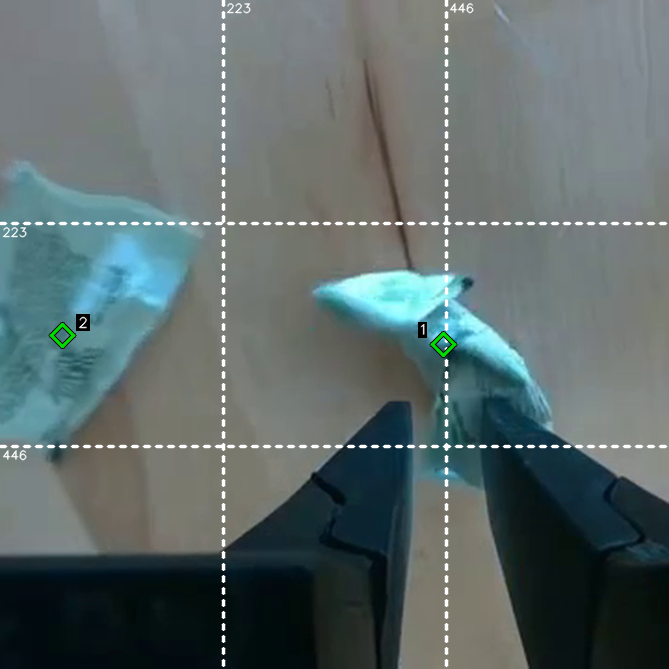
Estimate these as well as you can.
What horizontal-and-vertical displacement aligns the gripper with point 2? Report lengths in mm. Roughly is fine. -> left 73 millimetres, up 16 millimetres
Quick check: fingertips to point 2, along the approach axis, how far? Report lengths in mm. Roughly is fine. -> 7 millimetres
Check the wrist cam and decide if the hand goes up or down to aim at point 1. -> up
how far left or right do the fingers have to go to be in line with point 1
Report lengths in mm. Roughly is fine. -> left 3 millimetres
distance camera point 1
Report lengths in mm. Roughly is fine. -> 106 millimetres
